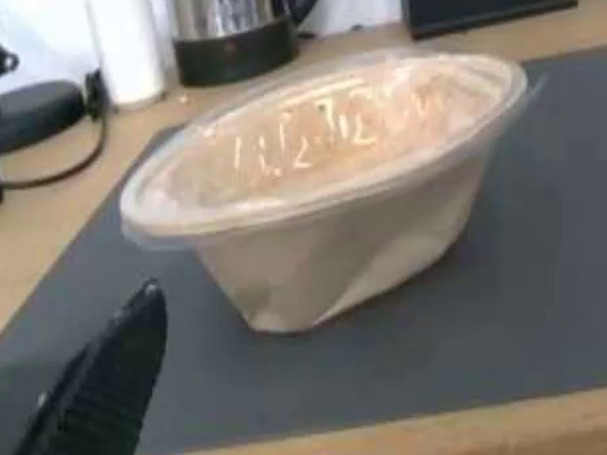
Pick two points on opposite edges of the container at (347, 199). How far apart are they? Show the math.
True size ~ 12.9 cm
Edges: (287, 79), (392, 287)
Size in pixels = sqrt((392 - 287)**2 + (287 - 79)**2) = 233 px
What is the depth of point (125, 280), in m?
0.402
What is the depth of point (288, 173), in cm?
36.5
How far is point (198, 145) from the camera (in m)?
0.351
